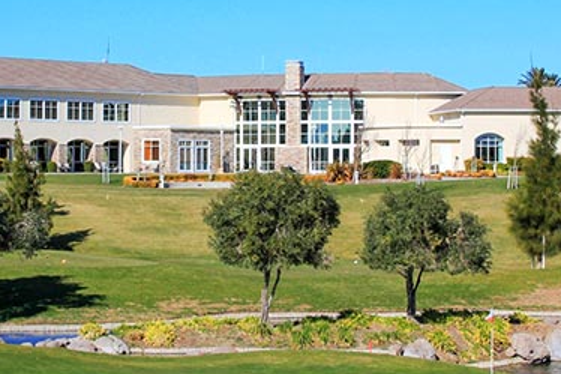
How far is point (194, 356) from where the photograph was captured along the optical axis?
96.3ft

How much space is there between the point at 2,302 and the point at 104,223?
21.0m

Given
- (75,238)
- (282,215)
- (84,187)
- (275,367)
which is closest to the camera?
(275,367)

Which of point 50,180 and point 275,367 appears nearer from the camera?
point 275,367

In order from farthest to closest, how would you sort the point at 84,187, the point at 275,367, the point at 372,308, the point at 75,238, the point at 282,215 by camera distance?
the point at 84,187 → the point at 75,238 → the point at 372,308 → the point at 282,215 → the point at 275,367

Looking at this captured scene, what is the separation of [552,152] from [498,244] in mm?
8693

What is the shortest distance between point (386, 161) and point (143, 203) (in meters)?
19.5

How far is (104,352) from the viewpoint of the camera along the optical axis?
31390mm

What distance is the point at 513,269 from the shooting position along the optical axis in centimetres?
5008

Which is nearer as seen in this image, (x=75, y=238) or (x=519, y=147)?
(x=75, y=238)

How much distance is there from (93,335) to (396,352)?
8120mm

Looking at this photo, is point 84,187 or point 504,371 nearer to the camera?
point 504,371

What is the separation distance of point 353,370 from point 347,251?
95.8 ft

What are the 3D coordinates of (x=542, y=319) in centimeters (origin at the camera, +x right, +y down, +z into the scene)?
(811, 408, 3859)

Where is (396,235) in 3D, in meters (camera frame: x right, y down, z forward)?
(3.34, 1.37, 35.54)

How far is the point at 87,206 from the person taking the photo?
6442 centimetres

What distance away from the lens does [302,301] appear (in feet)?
136

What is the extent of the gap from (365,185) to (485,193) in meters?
7.64

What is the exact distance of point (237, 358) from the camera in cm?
2851

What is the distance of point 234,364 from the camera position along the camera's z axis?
27.5 m

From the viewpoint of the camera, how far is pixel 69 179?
7846 centimetres

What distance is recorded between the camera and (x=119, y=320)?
38.1 metres

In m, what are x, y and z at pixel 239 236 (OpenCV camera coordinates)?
(-1.16, 1.39, 34.56)
